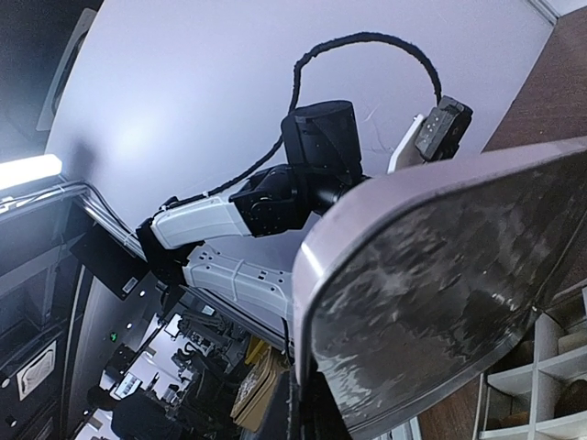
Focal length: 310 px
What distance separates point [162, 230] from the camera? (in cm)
42.5

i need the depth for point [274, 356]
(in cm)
72.6

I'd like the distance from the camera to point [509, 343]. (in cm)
18.8

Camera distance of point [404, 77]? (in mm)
543

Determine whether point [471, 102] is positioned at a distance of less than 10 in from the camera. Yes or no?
no

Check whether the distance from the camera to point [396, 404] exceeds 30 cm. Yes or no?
no

